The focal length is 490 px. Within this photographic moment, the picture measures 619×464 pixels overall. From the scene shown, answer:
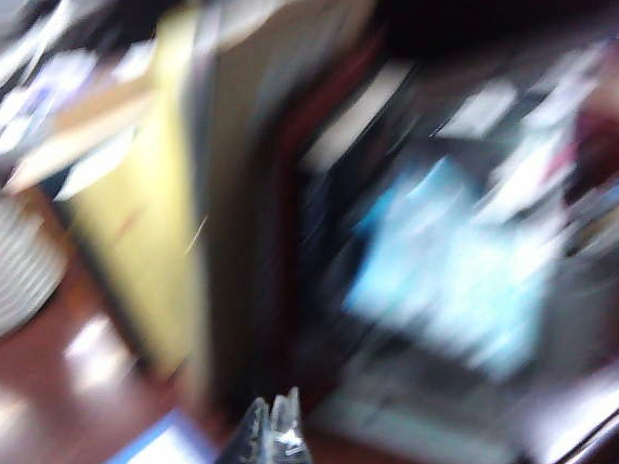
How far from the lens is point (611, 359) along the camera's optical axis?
1.415 feet

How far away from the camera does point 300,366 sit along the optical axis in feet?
1.36

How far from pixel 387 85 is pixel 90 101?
0.25 metres

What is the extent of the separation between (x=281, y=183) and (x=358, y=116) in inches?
3.25

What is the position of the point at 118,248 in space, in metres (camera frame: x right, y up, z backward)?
(-0.152, -0.013, -0.395)

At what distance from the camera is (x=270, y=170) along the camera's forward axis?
306 mm

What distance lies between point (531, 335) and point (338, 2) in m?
0.23

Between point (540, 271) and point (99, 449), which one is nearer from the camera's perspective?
point (540, 271)

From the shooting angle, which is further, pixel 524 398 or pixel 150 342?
pixel 150 342

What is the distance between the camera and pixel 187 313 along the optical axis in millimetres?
336

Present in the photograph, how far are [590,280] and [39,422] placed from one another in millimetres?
464

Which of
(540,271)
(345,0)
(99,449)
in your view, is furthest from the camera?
(99,449)

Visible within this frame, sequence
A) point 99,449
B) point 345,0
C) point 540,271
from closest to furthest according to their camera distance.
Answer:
point 540,271 → point 345,0 → point 99,449

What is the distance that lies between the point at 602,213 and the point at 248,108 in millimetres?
191

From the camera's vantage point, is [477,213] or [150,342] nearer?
[477,213]

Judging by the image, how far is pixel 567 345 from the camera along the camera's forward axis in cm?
27.7

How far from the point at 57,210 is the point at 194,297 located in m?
0.14

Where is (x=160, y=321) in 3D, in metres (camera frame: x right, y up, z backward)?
(-0.132, -0.079, -0.441)

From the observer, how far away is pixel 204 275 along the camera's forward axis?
0.31 m

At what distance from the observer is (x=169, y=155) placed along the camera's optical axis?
0.26 m

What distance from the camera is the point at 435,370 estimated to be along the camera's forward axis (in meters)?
0.34

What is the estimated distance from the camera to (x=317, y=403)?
422 millimetres

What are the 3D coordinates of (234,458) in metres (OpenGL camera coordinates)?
(-0.012, -0.036, -0.079)
